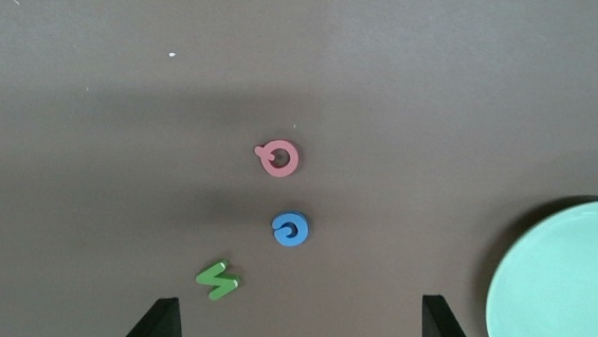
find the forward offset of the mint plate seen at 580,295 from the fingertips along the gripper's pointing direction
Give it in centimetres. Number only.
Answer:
20.5
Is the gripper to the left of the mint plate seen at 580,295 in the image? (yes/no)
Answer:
Yes
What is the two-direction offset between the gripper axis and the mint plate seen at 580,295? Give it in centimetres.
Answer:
right by 25.0 / down by 9.7
